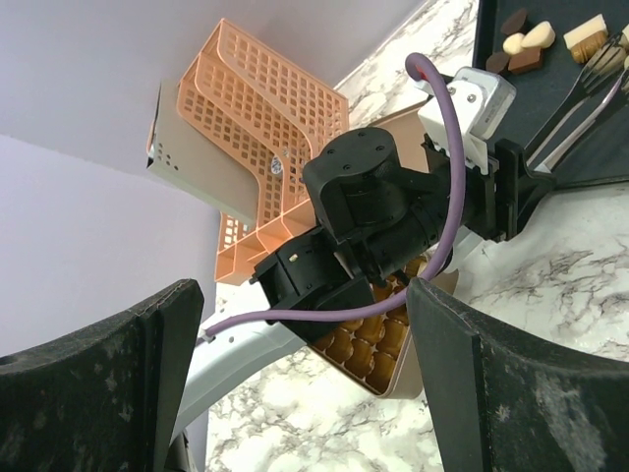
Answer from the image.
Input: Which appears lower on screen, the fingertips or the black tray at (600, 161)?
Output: In the image, the fingertips appear lower than the black tray at (600, 161).
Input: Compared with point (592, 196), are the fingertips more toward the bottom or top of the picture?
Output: The fingertips are closer to the bottom edge than point (592, 196).
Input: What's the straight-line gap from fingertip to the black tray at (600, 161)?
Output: Straight-line range from the fingertips to the black tray at (600, 161): 15.1 inches.
